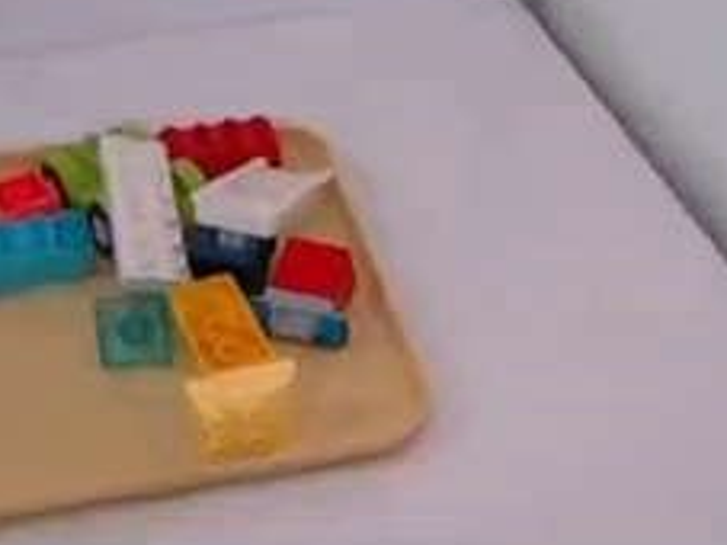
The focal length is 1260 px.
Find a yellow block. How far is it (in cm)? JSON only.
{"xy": [245, 411], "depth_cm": 52.8}
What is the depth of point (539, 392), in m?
0.583
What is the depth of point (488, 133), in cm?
74.5
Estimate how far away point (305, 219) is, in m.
0.666
